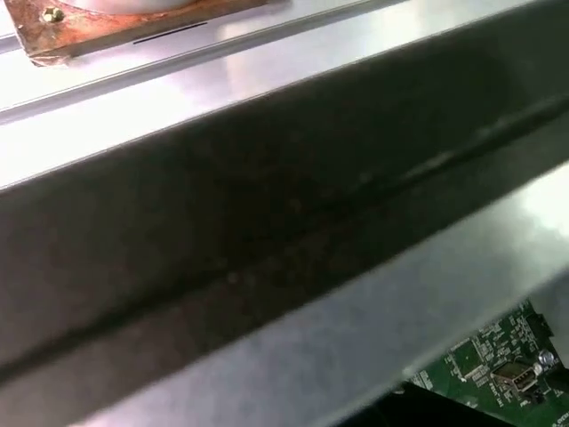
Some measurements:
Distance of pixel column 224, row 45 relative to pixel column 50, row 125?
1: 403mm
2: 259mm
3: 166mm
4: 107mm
4
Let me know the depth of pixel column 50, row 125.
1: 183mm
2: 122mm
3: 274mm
1
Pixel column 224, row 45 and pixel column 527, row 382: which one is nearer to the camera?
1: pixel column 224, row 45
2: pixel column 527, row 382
2
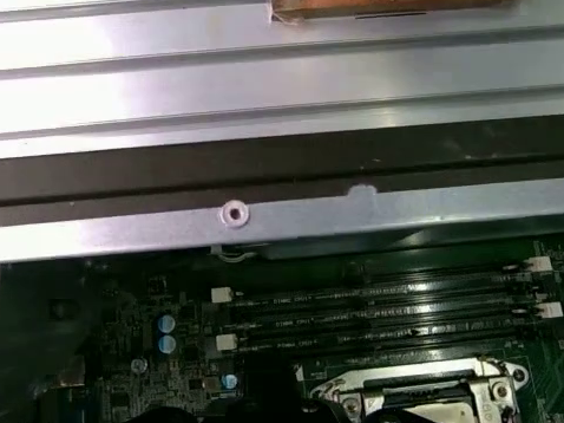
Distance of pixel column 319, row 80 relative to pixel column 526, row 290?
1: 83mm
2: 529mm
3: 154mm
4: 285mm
3
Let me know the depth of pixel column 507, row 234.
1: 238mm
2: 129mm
1
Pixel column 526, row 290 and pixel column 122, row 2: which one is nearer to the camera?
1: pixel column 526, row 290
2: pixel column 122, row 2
1
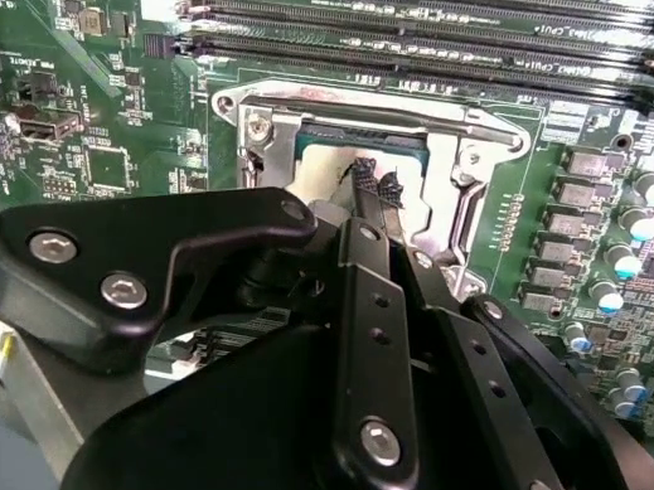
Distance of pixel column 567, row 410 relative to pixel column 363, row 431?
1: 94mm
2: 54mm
2
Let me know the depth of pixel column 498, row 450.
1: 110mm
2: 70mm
2
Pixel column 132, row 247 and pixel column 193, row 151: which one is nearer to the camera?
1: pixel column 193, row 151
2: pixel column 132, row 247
2
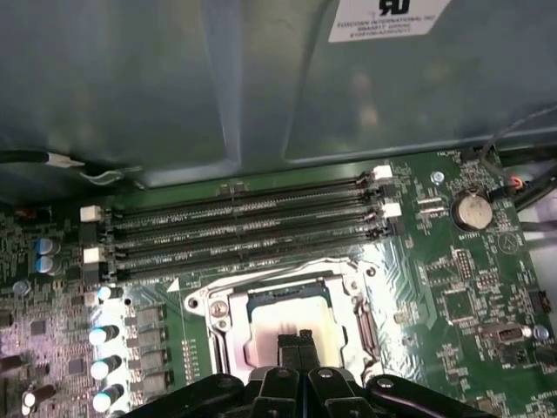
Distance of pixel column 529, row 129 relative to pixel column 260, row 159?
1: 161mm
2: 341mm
1
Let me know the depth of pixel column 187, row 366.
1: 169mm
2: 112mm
1
